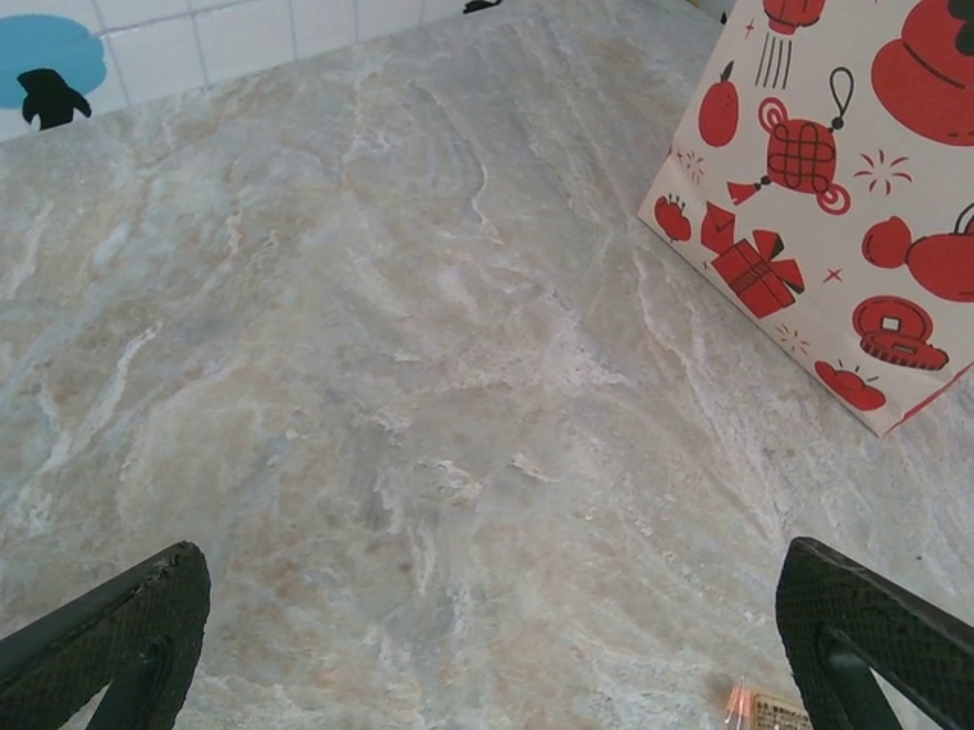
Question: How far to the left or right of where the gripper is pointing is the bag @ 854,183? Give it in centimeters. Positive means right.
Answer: 16.6

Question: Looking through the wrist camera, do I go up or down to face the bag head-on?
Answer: up

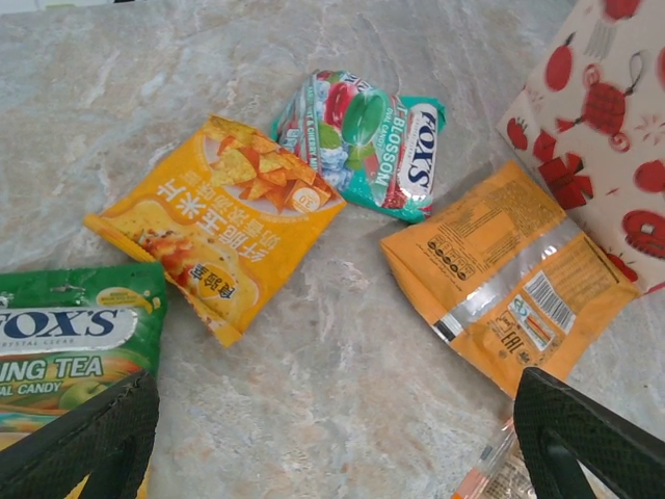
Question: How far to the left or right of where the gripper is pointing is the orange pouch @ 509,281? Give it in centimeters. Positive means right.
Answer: 12.7

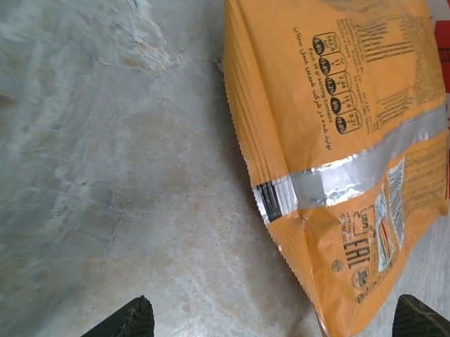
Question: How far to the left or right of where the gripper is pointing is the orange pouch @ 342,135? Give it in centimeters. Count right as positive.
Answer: 2.7

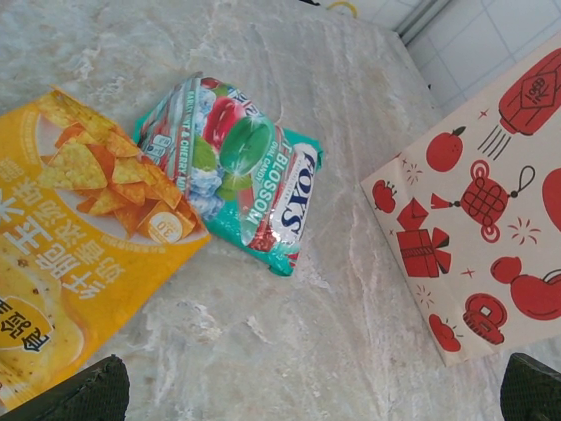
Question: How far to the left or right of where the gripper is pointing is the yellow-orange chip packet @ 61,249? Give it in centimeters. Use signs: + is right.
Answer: -13.6

